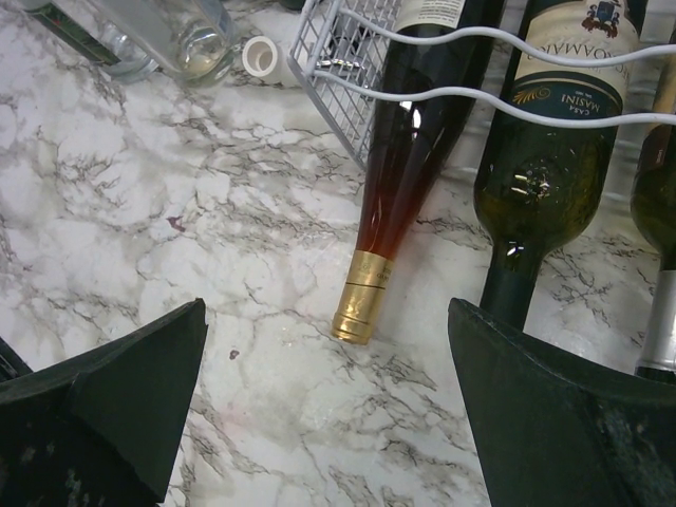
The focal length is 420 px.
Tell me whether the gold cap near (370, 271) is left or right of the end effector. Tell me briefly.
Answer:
Going by the photo, right.
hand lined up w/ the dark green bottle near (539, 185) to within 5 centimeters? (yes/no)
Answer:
no
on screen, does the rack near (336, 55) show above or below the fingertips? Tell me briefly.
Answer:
The rack near (336, 55) appears above the fingertips in the photo.
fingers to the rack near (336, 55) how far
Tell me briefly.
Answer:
29 centimeters away.
